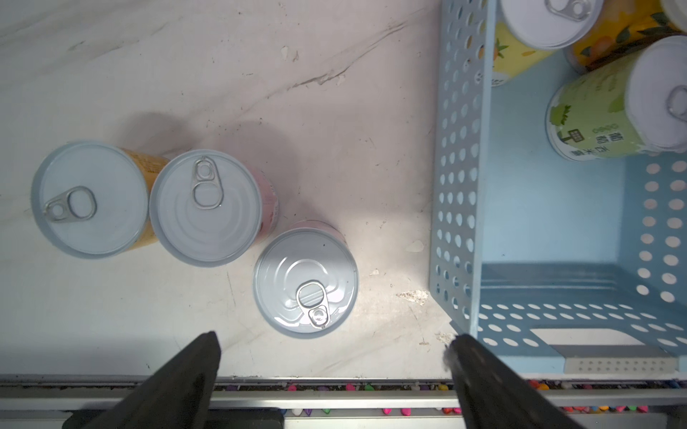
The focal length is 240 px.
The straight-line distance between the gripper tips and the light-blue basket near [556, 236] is 26.2 cm.
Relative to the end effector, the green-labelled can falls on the right.
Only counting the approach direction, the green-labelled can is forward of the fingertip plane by 13.1 cm.
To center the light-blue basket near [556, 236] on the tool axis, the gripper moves 21.8 cm to the right and 4.0 cm down.
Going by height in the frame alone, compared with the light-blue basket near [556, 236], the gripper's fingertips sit lower.
